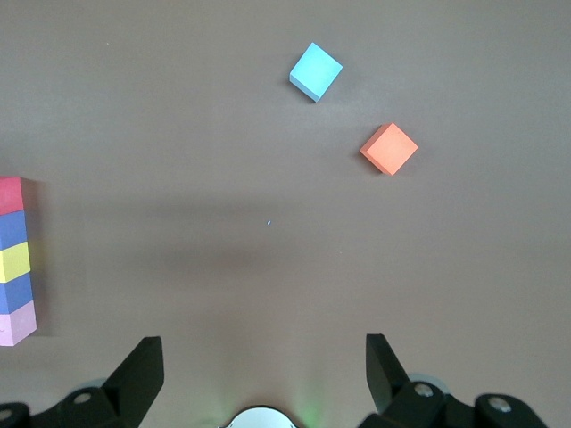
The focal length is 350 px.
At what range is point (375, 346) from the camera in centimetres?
13.9

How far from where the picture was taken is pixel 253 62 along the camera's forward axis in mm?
587

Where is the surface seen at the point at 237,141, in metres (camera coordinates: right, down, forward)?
(-0.089, -0.132, 0.613)

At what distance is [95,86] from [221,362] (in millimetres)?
571

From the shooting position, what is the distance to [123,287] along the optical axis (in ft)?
2.194

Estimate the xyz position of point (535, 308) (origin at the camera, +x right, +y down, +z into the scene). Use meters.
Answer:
(0.486, 0.183, 0.670)

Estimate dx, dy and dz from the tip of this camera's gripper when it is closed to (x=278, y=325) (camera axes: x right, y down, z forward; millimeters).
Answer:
(-7, 159, 518)

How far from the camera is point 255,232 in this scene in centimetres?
64.5

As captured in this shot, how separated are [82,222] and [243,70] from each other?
40.8cm

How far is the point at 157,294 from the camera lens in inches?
26.40

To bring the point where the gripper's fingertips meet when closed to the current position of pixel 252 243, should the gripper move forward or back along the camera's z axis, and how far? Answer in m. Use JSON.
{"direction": "forward", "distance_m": 0.486}

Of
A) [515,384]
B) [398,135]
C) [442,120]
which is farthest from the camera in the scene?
[515,384]

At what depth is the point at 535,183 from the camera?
622mm

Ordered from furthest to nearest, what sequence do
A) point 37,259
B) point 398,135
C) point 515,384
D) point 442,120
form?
point 515,384, point 37,259, point 442,120, point 398,135

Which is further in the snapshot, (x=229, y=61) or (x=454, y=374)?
(x=454, y=374)

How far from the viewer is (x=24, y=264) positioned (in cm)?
64.2

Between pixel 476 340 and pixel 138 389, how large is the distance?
2.399 feet

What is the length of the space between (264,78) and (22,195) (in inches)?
19.52

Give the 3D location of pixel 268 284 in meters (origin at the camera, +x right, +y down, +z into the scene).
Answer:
(-0.036, 0.134, 0.665)

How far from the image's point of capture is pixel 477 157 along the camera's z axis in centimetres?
61.4

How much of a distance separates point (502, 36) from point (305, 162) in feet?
1.285

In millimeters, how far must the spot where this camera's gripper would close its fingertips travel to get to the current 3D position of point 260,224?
482

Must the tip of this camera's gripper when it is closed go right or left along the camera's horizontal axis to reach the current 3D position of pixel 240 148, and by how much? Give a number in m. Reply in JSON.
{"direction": "left", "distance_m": 0.073}

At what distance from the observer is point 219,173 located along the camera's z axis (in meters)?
0.624

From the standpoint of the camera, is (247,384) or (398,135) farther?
(247,384)

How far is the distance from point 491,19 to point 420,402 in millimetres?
677

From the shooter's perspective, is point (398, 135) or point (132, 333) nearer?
point (398, 135)
